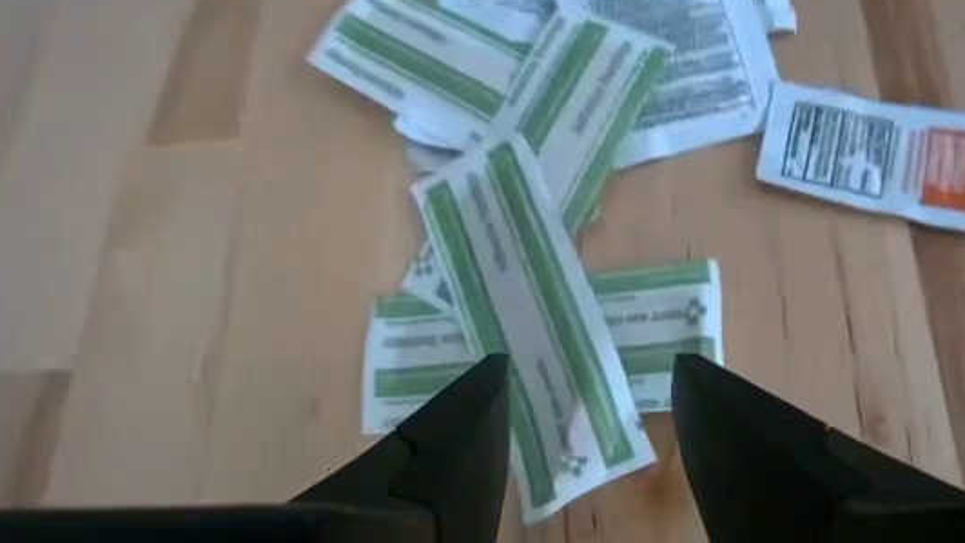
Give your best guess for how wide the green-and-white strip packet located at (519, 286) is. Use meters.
0.033
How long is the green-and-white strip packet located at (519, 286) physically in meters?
0.089
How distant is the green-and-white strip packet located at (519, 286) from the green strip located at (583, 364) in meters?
0.025
